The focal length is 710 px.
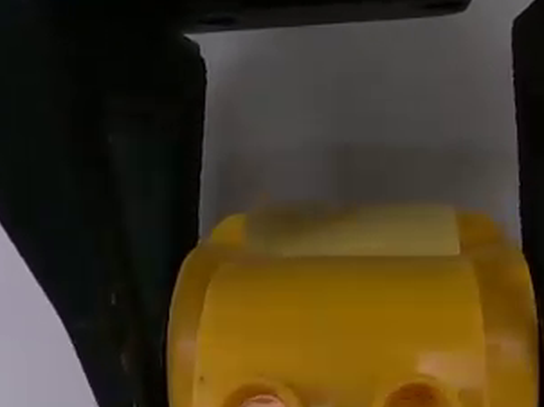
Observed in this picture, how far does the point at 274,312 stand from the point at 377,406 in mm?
16

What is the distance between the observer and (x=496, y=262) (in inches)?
3.73

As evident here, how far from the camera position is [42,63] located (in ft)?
0.267

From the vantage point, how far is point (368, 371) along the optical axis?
2.95 inches

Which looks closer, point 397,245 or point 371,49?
point 397,245

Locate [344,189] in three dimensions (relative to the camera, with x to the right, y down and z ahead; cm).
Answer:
(1.5, -0.3, 14.4)

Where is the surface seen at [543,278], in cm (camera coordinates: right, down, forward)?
(3.9, 1.1, 9.7)

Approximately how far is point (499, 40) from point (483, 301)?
8.2cm

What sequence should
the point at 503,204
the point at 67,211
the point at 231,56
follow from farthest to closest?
the point at 231,56
the point at 503,204
the point at 67,211

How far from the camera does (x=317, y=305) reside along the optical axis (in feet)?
0.264

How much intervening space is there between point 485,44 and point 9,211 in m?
0.106

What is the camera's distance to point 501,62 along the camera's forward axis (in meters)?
0.150

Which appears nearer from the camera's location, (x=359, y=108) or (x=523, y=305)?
(x=523, y=305)

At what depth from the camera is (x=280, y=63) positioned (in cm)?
15.8

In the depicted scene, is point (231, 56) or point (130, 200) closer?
point (130, 200)

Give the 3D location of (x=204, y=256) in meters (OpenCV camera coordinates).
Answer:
(-0.009, 0.008, 0.102)

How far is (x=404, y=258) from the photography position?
0.286 ft

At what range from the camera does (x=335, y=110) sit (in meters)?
0.152

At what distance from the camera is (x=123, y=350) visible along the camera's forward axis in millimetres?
98

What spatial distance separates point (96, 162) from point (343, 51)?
0.082 metres

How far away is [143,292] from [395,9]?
5.8cm

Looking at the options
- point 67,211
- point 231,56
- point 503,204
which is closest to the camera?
point 67,211

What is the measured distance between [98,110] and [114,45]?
1.1 cm
